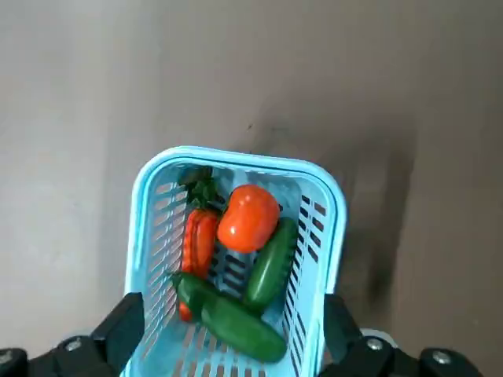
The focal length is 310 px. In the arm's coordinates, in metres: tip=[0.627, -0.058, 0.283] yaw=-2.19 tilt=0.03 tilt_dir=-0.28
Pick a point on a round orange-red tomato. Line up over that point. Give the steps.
Round orange-red tomato: pixel (247, 219)
Where the gripper would land: (247, 220)
Error right in the image ≈ 0.000 m
Error up in the image ≈ 0.001 m
Image right, in the arm's axes = (cos(yaw), sin(yaw)) = (cos(-2.19), sin(-2.19)) = (-0.580, -0.814)
Image up, in the arm's axes = (-sin(yaw), cos(yaw)) = (0.814, -0.580)
Move = error right * image right + error up * image up = 0.000 * (-0.580, -0.814) + 0.001 * (0.814, -0.580) = (0.001, -0.001) m
Target = tip + move = (0.627, -0.058) + (0.001, -0.001) = (0.628, -0.059) m
Length of the move = sqrt(0.001^2 + (-0.001)^2) = 0.001 m
Lined up before moving (within 0.02 m)? 0.001 < 0.02, so yes
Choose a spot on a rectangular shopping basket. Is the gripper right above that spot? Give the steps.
Rectangular shopping basket: pixel (235, 157)
Where the gripper would land: (247, 220)
Error right in the image ≈ -0.008 m
Error up in the image ≈ 0.073 m
Image right, in the arm's axes = (cos(yaw), sin(yaw)) = (cos(-2.19), sin(-2.19)) = (-0.580, -0.814)
Image up, in the arm's axes = (-sin(yaw), cos(yaw)) = (0.814, -0.580)
Move = error right * image right + error up * image up = -0.008 * (-0.580, -0.814) + 0.073 * (0.814, -0.580) = (0.064, -0.036) m
Target = tip + move = (0.627, -0.058) + (0.064, -0.036) = (0.691, -0.094) m
Length of the move = sqrt(0.064^2 + (-0.036)^2) = 0.073 m
Lined up (within 0.02 m)? 0.073 >= 0.02, so no
